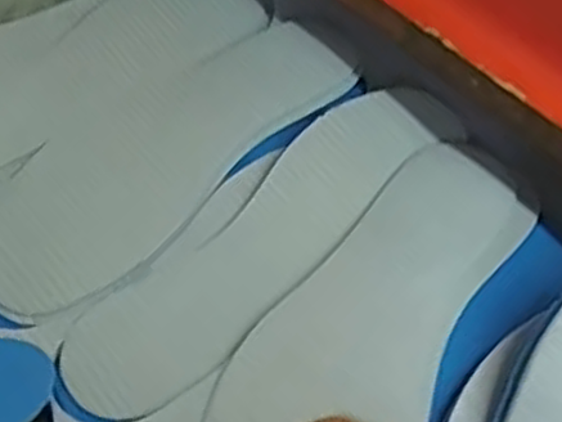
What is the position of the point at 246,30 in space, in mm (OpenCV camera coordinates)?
(-23, -117, 580)

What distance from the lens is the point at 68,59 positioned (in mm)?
540

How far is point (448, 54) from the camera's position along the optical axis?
496 mm

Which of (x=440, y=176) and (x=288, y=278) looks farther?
(x=440, y=176)

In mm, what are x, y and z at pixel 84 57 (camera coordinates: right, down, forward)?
(-122, -95, 545)

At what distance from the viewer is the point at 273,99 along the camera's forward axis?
1.773 feet

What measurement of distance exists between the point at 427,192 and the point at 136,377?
191 mm

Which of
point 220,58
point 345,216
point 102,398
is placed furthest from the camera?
point 220,58

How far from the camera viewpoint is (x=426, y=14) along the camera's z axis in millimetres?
492

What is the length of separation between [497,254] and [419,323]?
6.3 cm

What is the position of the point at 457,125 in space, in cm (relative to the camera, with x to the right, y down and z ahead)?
(10.2, -5.0, 54.2)

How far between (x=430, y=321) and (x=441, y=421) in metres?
0.052

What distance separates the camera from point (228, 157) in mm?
516

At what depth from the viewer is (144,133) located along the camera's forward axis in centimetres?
52.4

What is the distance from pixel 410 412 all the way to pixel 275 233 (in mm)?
115

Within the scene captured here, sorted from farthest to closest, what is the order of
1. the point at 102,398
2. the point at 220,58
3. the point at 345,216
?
1. the point at 220,58
2. the point at 345,216
3. the point at 102,398

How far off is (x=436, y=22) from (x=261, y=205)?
135 mm

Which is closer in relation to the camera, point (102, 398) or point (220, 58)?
point (102, 398)

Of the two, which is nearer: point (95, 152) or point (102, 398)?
point (102, 398)

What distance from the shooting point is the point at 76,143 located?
51.0cm

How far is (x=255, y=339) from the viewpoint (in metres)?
0.446

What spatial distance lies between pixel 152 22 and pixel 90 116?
0.283 feet

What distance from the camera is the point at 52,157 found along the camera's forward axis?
504 mm
